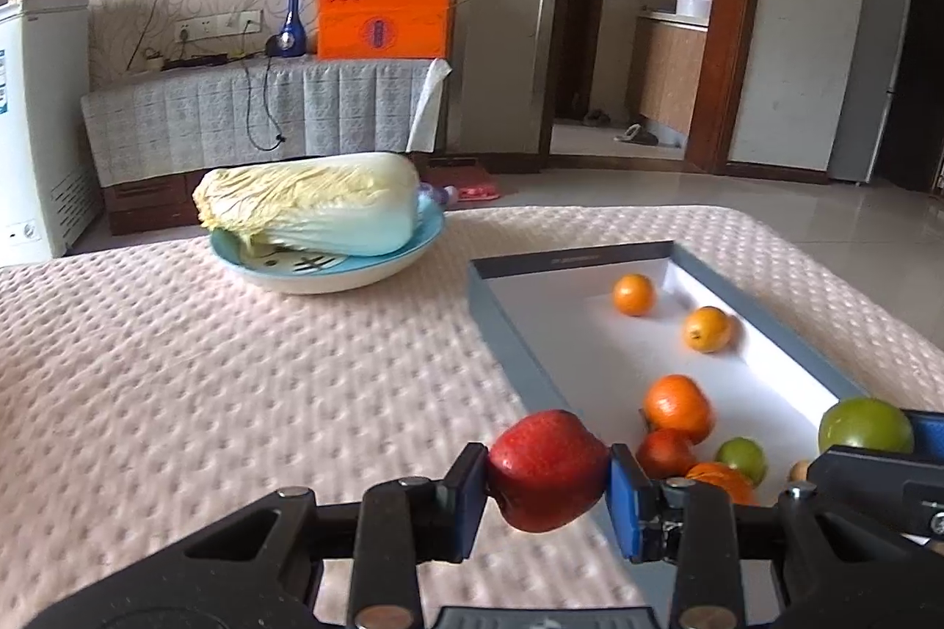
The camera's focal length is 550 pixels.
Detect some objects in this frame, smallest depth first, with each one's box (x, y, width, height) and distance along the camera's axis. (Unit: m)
- green lime: [818, 397, 96, 55]; 0.120 m
- orange fruit: [686, 462, 71, 43]; 0.225 m
- orange fruit: [636, 429, 62, 50]; 0.245 m
- green lime: [715, 437, 53, 51]; 0.253 m
- orange fruit: [642, 374, 74, 70]; 0.270 m
- orange fruit: [683, 306, 50, 47]; 0.354 m
- orange fruit: [611, 274, 45, 42]; 0.387 m
- blue plate: [210, 194, 233, 100]; 0.407 m

